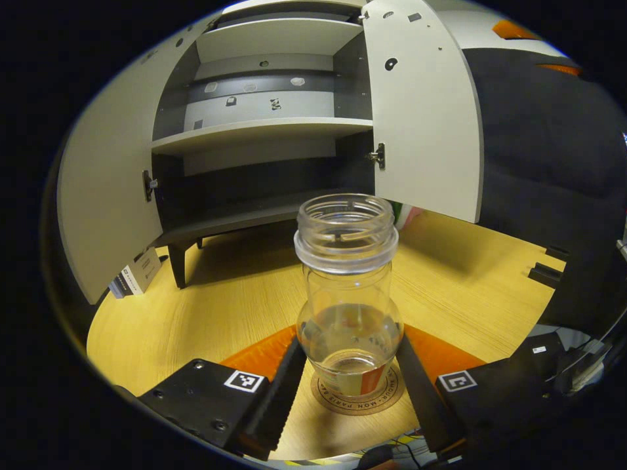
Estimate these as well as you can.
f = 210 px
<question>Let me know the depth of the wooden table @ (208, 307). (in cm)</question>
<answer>32.0 cm</answer>
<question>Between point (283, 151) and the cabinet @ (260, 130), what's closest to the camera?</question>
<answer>the cabinet @ (260, 130)</answer>
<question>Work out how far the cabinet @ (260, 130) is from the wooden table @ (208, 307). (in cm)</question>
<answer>37.9 cm</answer>
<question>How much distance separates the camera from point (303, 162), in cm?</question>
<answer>59.0 cm</answer>
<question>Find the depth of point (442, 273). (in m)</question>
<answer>0.331 m</answer>
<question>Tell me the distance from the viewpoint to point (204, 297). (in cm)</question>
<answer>35.0 cm</answer>
